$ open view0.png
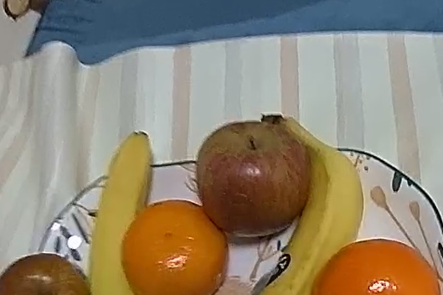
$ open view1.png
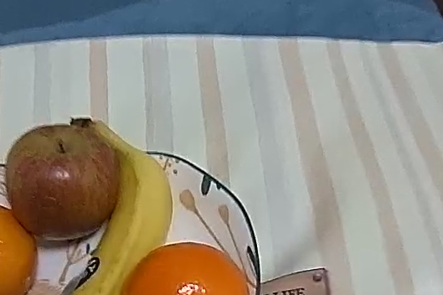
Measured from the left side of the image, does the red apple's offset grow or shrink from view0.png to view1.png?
Shrink
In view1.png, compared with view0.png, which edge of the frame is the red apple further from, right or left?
Right
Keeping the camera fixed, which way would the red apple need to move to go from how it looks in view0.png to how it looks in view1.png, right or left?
Left
